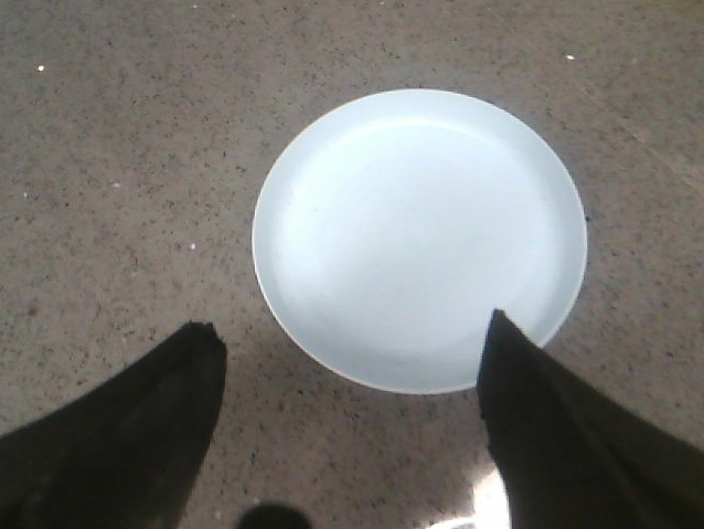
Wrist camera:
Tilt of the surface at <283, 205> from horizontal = 33°
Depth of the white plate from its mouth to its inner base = 16 mm
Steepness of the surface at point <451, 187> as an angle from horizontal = 0°
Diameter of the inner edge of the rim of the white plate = 166 mm
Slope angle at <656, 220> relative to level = 0°
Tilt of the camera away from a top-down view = 19°
